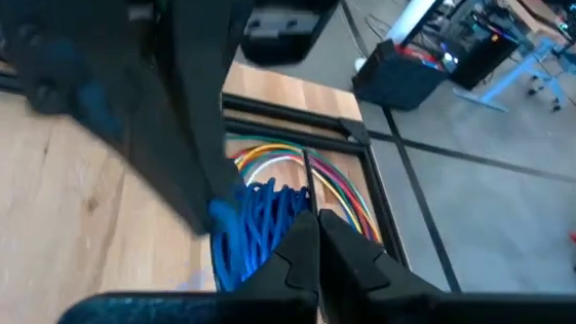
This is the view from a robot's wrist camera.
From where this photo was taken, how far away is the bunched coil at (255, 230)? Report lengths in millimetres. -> around 123 mm
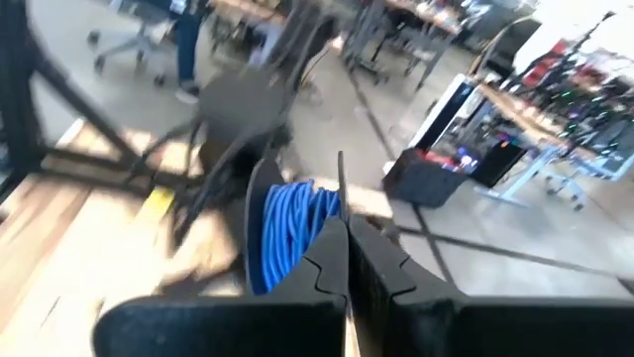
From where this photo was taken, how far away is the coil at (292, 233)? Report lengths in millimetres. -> around 128 mm
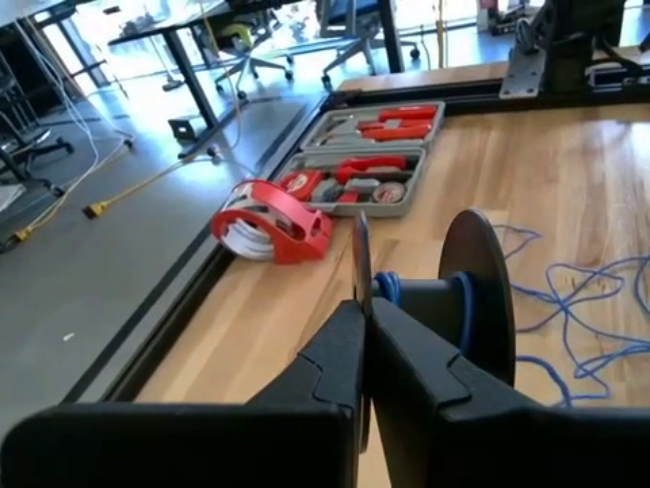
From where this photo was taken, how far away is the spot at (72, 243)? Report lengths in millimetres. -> around 2652 mm
